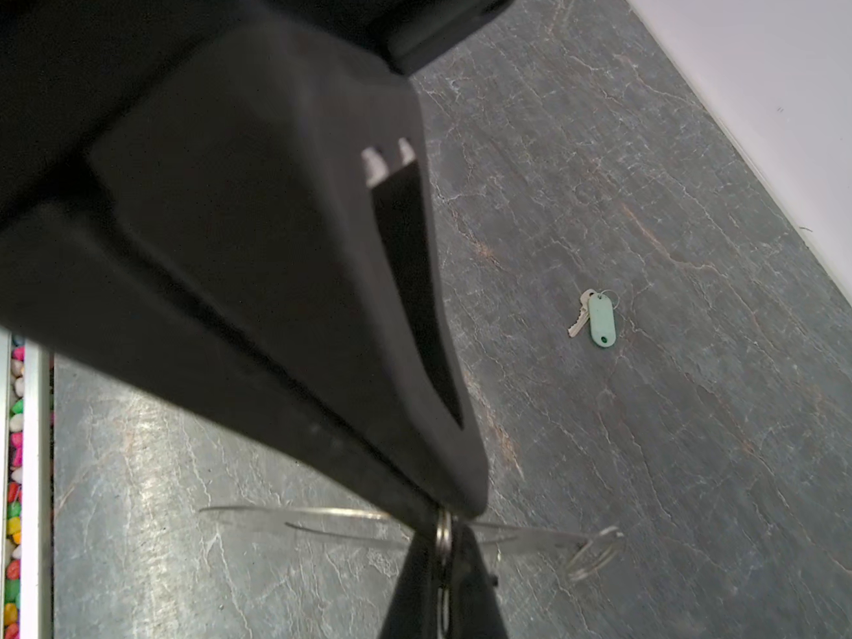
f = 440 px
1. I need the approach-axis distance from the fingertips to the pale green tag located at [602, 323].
0.284 m
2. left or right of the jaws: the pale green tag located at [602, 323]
right
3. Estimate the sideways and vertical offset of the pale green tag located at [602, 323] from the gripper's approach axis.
0.146 m right; 0.098 m down
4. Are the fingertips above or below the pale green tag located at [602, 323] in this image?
below
